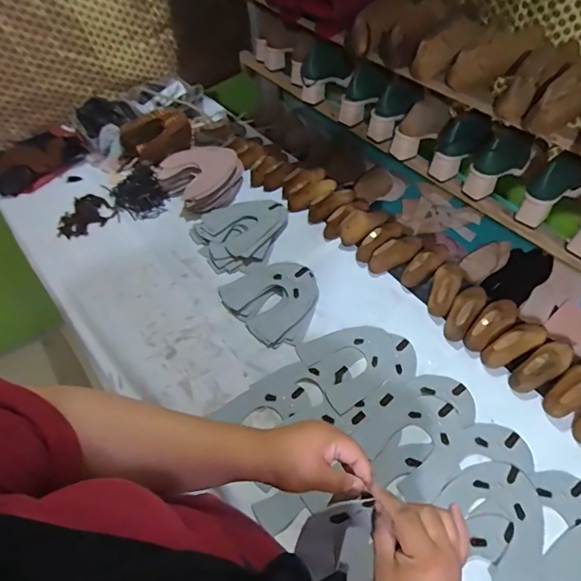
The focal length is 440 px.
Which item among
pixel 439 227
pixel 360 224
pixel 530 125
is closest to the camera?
pixel 530 125

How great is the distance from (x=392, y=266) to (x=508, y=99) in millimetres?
365

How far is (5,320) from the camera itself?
1443mm

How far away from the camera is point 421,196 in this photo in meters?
1.28

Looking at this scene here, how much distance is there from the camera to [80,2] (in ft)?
3.97

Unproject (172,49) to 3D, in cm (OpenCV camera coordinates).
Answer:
(-37.6, -76.9, 141.9)

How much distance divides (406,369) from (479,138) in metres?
0.50

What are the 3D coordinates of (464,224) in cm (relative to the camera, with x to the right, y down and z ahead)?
(47.7, -18.2, 121.7)

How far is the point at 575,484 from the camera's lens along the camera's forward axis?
654 mm

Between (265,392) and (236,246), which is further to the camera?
(236,246)

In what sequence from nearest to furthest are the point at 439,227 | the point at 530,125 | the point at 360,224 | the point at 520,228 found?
the point at 530,125 < the point at 520,228 < the point at 360,224 < the point at 439,227

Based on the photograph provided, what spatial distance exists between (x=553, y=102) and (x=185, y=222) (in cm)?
77.6

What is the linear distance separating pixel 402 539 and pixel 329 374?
400 millimetres

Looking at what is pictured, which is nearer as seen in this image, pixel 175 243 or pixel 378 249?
pixel 378 249

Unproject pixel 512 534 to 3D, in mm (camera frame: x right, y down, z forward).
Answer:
(309, 340, 618)

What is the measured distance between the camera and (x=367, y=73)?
1.00 meters

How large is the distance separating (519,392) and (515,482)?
0.15 meters

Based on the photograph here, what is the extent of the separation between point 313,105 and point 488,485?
3.126 feet

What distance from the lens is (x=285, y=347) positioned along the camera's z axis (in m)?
0.84

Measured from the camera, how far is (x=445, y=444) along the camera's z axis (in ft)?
2.31

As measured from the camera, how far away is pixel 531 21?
3.224 ft

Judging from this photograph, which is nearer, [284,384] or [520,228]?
[284,384]

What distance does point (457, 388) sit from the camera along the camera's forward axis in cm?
76.5
